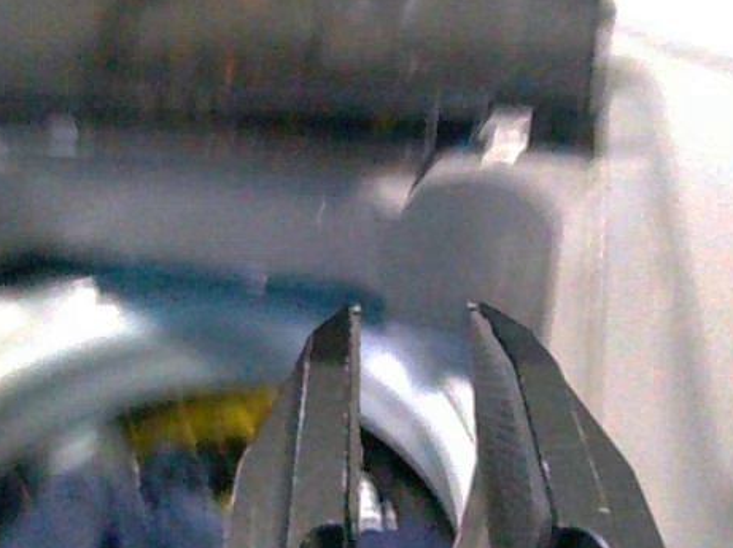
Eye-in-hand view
- Report the depth value at pixel column 107, row 302.
- 16.5 inches
- What depth would a depth sensor at the camera report for pixel column 452, row 410?
- 12.7 inches
- Give the depth of pixel column 182, row 70 relative to the camera.
- 11.9 inches
- closest to cam between pixel column 549, row 477 and pixel column 288, row 86?
- Pixel column 549, row 477
- Which is further into the scene, pixel column 245, row 502 or pixel column 53, row 401?
- Pixel column 53, row 401
